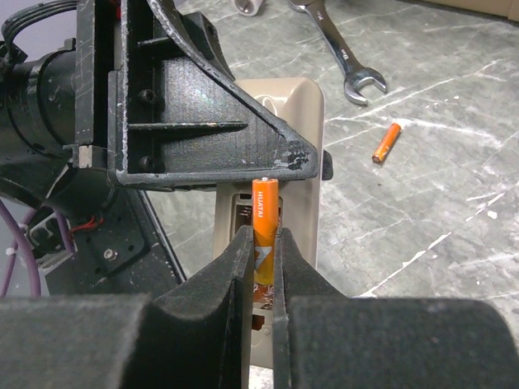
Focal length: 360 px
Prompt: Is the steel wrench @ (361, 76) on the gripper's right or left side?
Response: right

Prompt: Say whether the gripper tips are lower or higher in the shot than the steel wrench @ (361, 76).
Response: lower

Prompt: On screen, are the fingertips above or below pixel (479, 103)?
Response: below

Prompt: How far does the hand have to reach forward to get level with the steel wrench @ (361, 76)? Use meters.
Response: about 0.267 m

